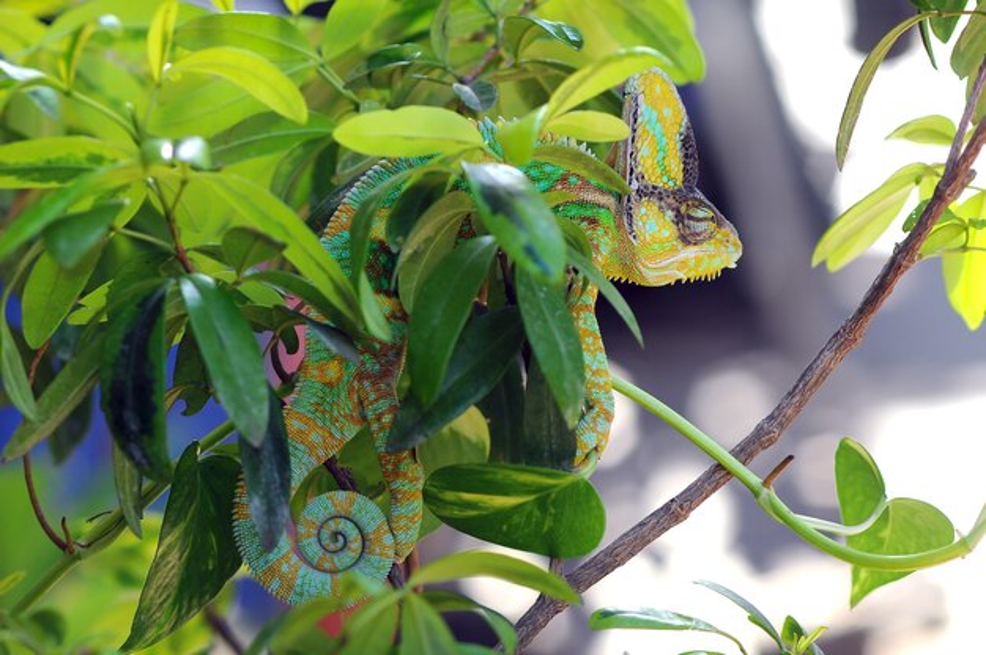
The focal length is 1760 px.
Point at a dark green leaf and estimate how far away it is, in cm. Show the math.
Pixel: (137, 384)
Opposite edges: (136, 299), (145, 476)
Size in pixels = sqrt((145 - 136)**2 + (476 - 299)**2) = 177 px
Real size ~ 6.0 cm
Depth = focal length * real size / size in pixels = 1760 * 6.0 / 177 = 59.7 cm
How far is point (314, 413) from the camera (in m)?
0.715
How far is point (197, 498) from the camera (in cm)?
69.5
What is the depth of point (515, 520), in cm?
65.8
